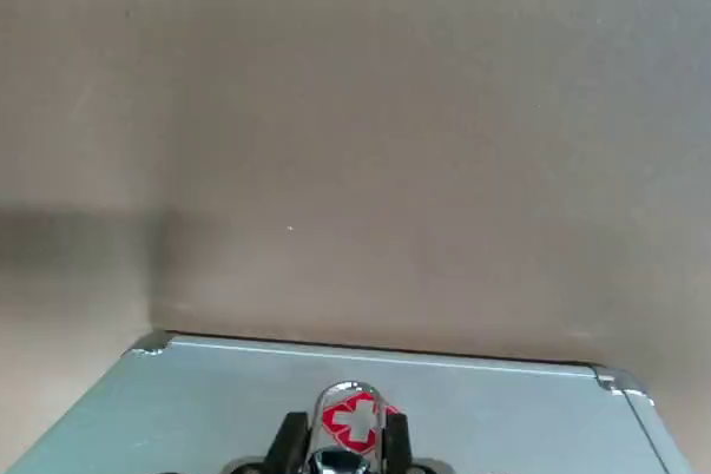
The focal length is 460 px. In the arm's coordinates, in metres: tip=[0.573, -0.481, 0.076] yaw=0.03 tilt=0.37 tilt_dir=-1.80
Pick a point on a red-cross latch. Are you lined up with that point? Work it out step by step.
Red-cross latch: pixel (350, 423)
Where the gripper would land: (349, 431)
Offset right in the image ≈ 0.000 m
Offset up in the image ≈ -0.001 m
Image right, in the arm's axes = (cos(yaw), sin(yaw)) = (cos(0.03), sin(0.03)) = (1.000, 0.030)
Image up, in the arm's axes = (-sin(yaw), cos(yaw)) = (-0.030, 1.000)
Move = offset right × image right + offset up × image up = 0.000 × (1.000, 0.030) + (-0.001) × (-0.030, 1.000) = (0.000, -0.001) m
New position = tip + move = (0.573, -0.481) + (0.000, -0.001) = (0.573, -0.482) m
Distance to move = √(0.000² + (-0.001)²) = 0.001 m
Lined up (within 0.02 m)? 0.001 < 0.02, so yes
